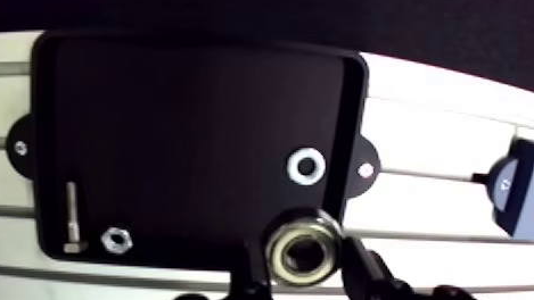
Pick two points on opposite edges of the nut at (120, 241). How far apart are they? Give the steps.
Real size ≈ 2.1 cm
Endpoints: (100, 241), (132, 241)
Apparent size = 132 - 100 = 32 px
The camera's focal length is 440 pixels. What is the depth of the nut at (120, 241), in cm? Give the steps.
Distance = focal length × real size / apparent size = 440 × 2.1 / 32 = 28.9 cm
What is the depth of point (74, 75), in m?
0.24
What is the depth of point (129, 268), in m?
0.30
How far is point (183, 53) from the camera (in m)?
0.24
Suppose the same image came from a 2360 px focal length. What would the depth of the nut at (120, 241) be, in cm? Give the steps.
Distance = focal length × real size / apparent size = 2360 × 2.1 / 32 = 154.9 cm
